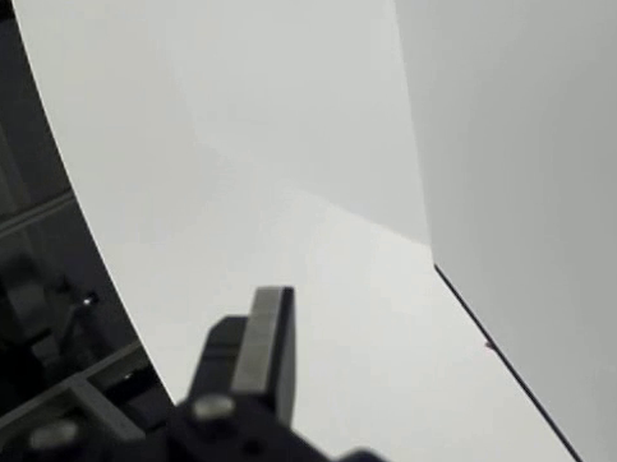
Point (238, 453): less than 70 mm from camera? No.
Estimate the distance from the camera to point (61, 215). Roughly is fine. ~4192 mm.
Tell me: point (546, 163) or point (406, 101), which is nearer the camera? Point (546, 163).
